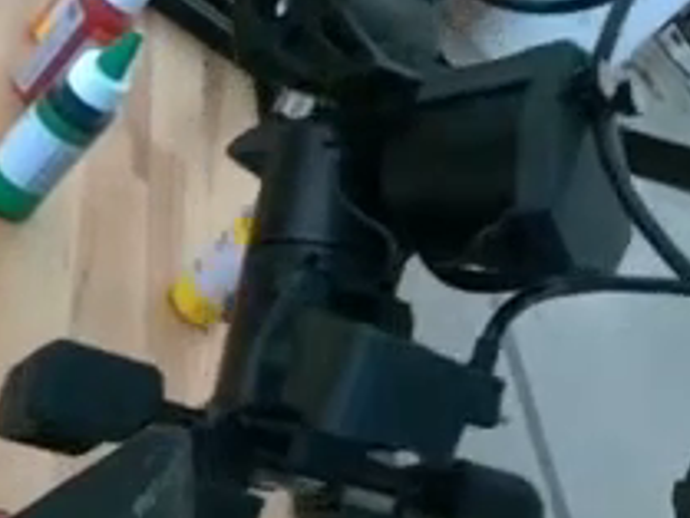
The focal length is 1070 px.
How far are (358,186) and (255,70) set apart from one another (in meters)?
0.058

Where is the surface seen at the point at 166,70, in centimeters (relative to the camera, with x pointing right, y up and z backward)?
(-11.8, 12.4, -71.2)

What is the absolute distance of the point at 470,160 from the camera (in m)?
0.321

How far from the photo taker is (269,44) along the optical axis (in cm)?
36.3

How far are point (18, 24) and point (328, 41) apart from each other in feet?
1.122

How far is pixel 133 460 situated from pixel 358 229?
255 millimetres

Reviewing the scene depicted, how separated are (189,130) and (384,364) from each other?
0.424 metres

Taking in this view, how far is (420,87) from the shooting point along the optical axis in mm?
339

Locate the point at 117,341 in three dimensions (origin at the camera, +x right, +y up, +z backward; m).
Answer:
(-0.108, -0.039, -0.506)

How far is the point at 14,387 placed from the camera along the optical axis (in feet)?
0.986

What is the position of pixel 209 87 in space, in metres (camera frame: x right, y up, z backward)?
(-0.093, 0.117, -0.739)

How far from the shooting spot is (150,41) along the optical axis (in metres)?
0.726

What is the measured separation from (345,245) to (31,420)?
0.111m

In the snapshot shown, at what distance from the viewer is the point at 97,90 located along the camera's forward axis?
1.602ft

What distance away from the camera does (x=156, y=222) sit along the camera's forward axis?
0.592 meters

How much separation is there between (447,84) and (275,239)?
73 millimetres

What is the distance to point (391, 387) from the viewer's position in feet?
0.936

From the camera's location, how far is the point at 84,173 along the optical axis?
1.896ft
